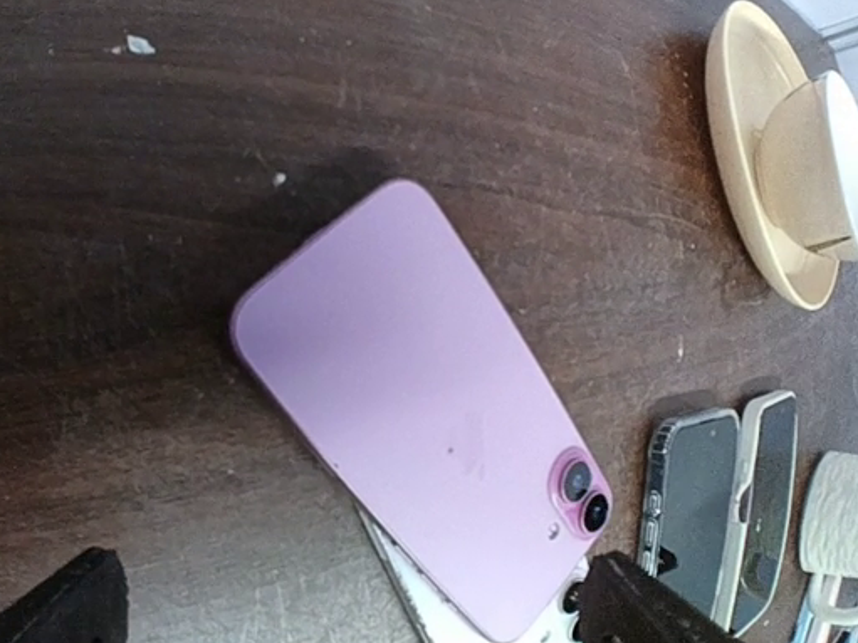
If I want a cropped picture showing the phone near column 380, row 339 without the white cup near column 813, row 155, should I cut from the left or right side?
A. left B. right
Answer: B
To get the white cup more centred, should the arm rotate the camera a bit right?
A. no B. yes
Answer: B
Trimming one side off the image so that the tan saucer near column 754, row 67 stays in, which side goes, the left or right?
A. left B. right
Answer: A
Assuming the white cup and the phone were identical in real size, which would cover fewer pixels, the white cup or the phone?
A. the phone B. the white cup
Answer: B
